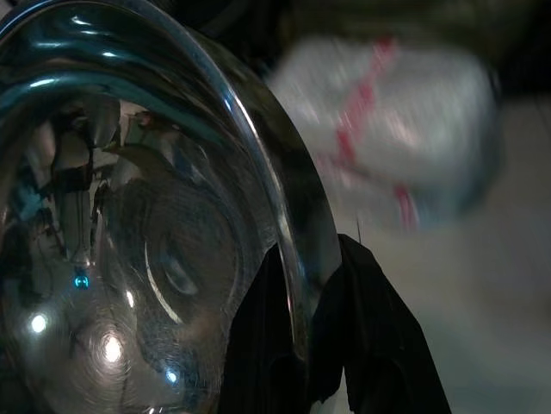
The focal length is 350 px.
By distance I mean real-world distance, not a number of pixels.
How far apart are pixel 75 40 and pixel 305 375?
12.0 centimetres

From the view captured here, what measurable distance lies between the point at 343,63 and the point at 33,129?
0.652 meters

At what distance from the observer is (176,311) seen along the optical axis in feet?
0.446

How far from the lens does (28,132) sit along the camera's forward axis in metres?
0.146

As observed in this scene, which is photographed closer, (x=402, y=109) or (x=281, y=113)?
(x=281, y=113)

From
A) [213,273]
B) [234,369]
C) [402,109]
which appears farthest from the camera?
[402,109]

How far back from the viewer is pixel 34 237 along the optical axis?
0.158 m

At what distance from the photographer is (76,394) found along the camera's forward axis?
14.7 centimetres

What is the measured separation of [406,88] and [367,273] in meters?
0.632

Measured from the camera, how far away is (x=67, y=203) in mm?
155

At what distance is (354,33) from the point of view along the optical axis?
28.54 inches

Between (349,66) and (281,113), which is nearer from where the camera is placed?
(281,113)

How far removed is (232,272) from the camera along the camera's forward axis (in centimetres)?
12.1

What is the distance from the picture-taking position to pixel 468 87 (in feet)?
1.986

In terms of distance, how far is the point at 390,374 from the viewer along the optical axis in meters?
0.064

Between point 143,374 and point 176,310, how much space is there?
30mm

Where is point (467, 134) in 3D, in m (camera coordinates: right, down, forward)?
(0.328, -0.116, 0.600)

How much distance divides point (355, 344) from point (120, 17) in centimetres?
9.6

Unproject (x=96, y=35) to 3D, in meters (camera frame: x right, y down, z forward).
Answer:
(-0.055, -0.051, 0.107)

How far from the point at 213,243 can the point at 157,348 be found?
0.051 m

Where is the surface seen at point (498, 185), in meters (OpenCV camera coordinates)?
(0.560, -0.043, 0.885)

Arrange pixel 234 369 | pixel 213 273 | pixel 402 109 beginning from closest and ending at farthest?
pixel 234 369, pixel 213 273, pixel 402 109

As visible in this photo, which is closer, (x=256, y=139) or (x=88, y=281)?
(x=256, y=139)
